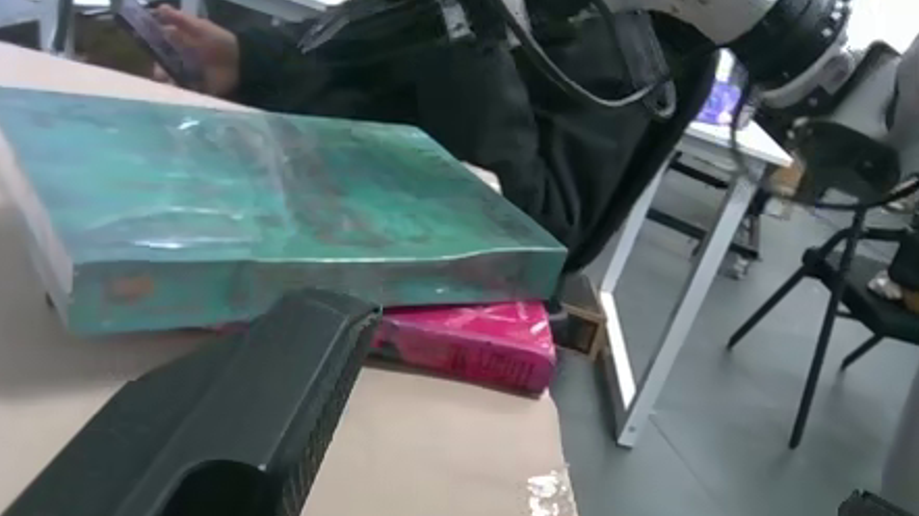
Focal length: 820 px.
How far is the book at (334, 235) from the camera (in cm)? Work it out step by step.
True size ≈ 23.9 cm
Edge pixels: (19, 207), (564, 257)
Size in the image = √((564 − 19)² + (257 − 207)²) = 547 px
Depth = focal length × true size ÷ size in the image = 820 × 23.9 ÷ 547 = 35.8 cm
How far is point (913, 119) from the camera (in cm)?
41.4
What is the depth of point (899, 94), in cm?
41.8
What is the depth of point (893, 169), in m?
0.44
